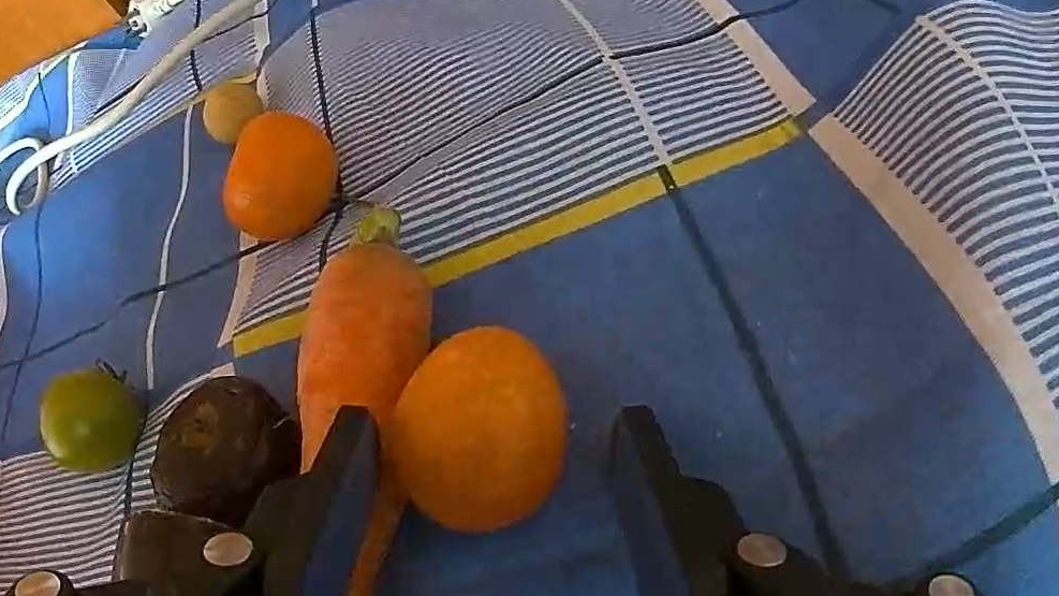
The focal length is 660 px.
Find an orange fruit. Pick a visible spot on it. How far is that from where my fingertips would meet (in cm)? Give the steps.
Where the fingertips would meet: at (503, 426), depth ≈ 12.9 cm
Orange fruit: at (477, 420), depth ≈ 10.9 cm
Ahead = object depth − fingertip depth = 10.9 − 12.9 = -2.0 cm
Right of the fingertips ≈ -0.4 cm
Down from the fingertips ≈ -0.7 cm
Straight-line distance = √(ahead² + right² + down²) = √((-2.0)² + (-0.4)² + (-0.7)²) = 2.2 cm
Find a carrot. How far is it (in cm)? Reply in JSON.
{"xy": [370, 309], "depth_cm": 14.0}
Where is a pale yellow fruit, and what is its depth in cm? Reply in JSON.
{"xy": [233, 100], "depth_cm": 24.5}
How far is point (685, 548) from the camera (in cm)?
7.6
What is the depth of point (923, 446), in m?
0.09
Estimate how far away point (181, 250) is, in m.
0.23
